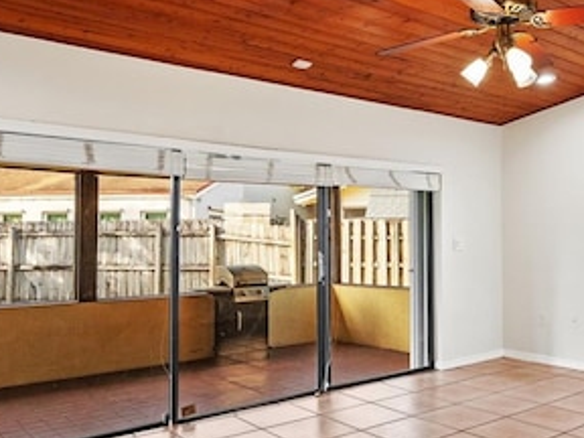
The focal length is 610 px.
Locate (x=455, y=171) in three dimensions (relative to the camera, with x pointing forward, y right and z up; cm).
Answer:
(617, 172, 50)

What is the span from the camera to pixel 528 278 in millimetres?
6187

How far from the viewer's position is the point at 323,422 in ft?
14.6

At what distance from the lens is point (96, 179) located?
5.77 meters

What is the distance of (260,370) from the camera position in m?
5.98

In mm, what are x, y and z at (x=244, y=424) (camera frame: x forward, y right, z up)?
(4518, -326, -1512)

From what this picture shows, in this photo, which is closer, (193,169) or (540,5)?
(540,5)

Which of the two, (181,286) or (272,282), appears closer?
(181,286)

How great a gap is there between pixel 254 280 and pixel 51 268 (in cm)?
182

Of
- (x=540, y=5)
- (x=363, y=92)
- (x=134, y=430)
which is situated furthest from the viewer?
(x=363, y=92)

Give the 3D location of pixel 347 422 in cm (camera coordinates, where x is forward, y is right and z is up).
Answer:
(443, 43, -151)

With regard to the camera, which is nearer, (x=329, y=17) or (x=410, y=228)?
(x=329, y=17)

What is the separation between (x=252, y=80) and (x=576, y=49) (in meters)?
2.61

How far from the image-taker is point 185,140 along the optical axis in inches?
183

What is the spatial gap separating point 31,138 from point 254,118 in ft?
5.23

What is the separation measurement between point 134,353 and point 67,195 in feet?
5.38

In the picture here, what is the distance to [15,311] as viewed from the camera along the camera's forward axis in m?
5.82

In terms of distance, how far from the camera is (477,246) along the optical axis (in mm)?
6298

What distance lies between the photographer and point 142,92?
4509 millimetres

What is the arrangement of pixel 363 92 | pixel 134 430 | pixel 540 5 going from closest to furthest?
pixel 540 5 < pixel 134 430 < pixel 363 92

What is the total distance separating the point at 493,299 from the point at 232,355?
285cm

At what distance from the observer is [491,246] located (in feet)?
21.1

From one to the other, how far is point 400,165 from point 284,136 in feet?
4.13
